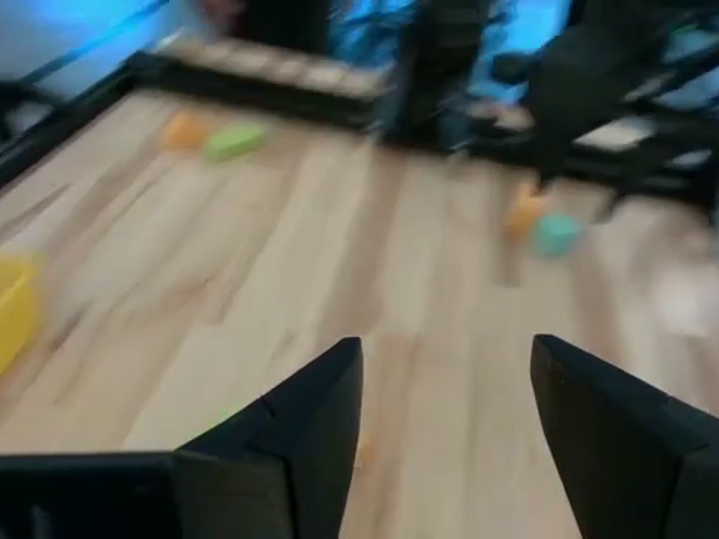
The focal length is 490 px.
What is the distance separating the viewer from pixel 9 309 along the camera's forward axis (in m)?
0.320

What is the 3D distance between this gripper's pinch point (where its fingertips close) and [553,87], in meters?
0.222

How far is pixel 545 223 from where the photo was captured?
473 mm

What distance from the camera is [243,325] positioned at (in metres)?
0.389

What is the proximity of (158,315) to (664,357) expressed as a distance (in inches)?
16.68

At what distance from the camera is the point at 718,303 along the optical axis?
17.92 inches

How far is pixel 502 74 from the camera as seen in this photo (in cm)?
34.1

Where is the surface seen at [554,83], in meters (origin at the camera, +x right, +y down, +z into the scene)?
(0.111, -0.106, 0.266)

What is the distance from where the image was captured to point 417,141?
0.597 metres

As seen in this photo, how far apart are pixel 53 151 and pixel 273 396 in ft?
1.835

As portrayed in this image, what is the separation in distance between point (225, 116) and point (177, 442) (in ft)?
1.395

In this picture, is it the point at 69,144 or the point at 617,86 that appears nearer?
the point at 617,86

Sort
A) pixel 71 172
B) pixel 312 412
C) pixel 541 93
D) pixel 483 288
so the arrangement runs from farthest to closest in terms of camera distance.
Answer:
pixel 71 172 > pixel 483 288 > pixel 541 93 > pixel 312 412

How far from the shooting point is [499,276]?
454mm

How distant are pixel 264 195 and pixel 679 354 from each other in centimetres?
42.2

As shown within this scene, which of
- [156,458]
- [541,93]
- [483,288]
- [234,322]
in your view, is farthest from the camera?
[483,288]

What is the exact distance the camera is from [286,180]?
533mm

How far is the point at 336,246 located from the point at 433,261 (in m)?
0.094

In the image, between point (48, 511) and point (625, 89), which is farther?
point (625, 89)

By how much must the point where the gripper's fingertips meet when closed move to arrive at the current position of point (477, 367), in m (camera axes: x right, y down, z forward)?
(0.074, 0.057, 0.269)

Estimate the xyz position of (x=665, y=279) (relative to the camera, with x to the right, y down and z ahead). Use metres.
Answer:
(0.317, 0.010, 0.474)

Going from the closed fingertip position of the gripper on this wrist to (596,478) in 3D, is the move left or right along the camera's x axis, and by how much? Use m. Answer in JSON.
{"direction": "right", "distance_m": 0.018}

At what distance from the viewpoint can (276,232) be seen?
1.540 feet

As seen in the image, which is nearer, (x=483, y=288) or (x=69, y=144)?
(x=483, y=288)

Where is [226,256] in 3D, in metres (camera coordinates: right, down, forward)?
(-0.116, -0.011, 0.442)

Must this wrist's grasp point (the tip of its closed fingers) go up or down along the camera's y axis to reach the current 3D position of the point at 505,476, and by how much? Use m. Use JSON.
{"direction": "down", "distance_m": 0.119}

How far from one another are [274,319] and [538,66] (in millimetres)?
263
